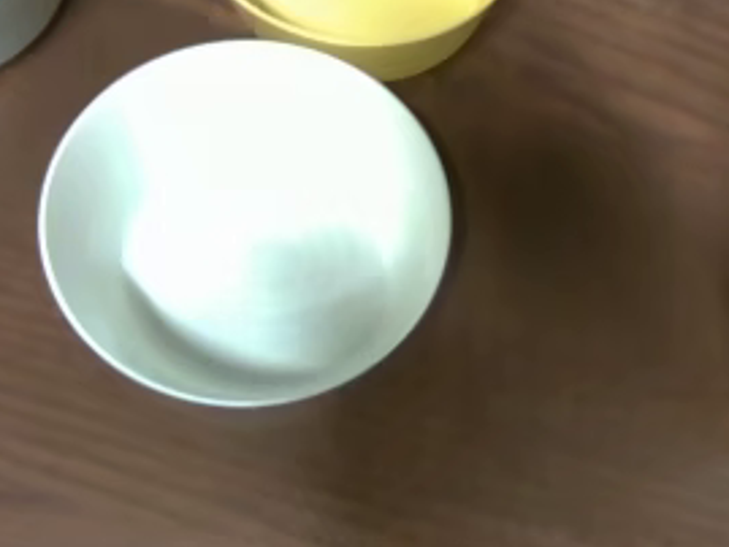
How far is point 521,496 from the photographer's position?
0.298 metres

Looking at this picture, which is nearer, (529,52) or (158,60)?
(158,60)

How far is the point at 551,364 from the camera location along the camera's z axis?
313 mm

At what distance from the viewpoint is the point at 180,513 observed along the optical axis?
300mm

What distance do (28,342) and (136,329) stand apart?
0.038 m

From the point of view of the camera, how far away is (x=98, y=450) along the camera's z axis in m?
0.307

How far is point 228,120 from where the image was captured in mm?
317

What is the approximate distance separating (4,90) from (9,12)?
36mm

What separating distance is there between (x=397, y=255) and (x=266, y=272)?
0.150ft

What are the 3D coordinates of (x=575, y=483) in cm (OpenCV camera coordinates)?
(7.4, 7.4, 29.9)

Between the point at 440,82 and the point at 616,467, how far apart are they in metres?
0.163

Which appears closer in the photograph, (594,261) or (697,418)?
(697,418)

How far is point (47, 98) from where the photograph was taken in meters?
0.348

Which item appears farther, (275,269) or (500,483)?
(275,269)

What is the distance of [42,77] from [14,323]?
0.300ft

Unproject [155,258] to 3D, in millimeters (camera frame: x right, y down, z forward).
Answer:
(-68, -4, 323)

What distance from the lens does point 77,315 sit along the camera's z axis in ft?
0.914

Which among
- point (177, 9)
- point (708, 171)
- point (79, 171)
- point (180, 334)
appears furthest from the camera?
point (177, 9)

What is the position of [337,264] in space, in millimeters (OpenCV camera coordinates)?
(-8, -3, 323)

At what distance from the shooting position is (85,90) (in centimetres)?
34.9

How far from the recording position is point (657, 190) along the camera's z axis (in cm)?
33.6

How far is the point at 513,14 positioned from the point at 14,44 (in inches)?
7.14

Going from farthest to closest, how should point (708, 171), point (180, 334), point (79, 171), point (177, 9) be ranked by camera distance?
point (177, 9) > point (708, 171) > point (180, 334) > point (79, 171)
